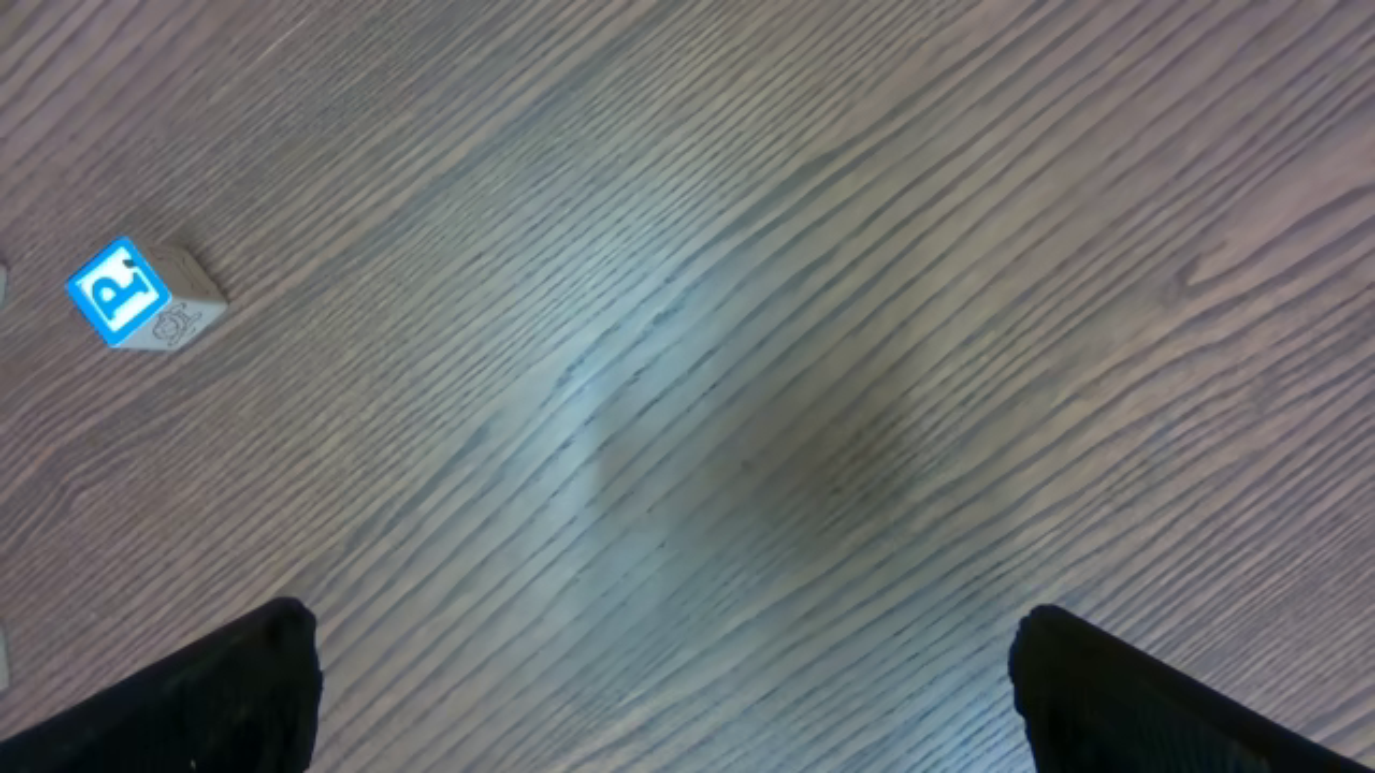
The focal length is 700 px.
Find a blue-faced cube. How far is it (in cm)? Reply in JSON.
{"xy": [145, 297], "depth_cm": 24.9}
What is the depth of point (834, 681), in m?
0.268
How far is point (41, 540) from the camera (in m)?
0.285
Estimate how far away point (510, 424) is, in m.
0.272
